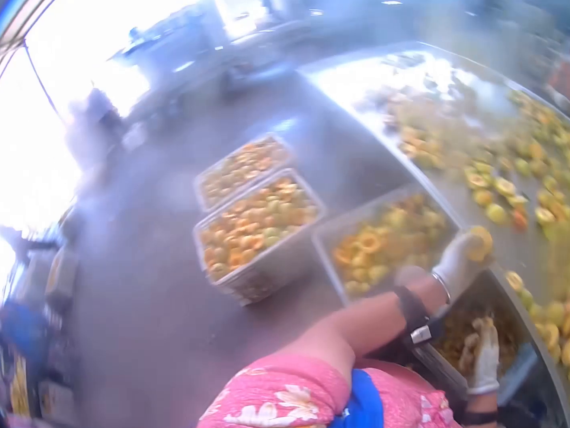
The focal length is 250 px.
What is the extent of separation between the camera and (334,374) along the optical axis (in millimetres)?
212

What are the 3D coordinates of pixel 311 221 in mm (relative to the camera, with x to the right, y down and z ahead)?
(96, 29, 901)

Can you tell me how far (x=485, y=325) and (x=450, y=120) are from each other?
29.37 inches

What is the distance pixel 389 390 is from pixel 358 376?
0.048m

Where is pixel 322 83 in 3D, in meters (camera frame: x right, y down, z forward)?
(0.205, -0.819, 1.372)

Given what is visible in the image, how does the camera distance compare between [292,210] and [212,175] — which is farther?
[212,175]

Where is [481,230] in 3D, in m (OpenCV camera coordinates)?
(0.351, 0.027, 0.338)

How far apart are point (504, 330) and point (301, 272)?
831mm

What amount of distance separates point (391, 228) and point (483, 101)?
0.764m

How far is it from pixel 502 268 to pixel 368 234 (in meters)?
0.430

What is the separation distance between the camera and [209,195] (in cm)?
115.1

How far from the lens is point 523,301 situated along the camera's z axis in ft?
1.022

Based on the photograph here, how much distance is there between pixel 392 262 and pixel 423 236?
0.470 feet

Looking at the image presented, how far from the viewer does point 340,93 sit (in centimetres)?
117.3

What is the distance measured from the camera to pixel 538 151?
500 millimetres

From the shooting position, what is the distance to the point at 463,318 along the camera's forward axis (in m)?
0.567

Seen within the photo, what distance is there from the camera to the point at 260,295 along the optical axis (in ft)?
3.329

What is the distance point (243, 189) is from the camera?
1117mm

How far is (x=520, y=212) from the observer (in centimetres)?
43.3
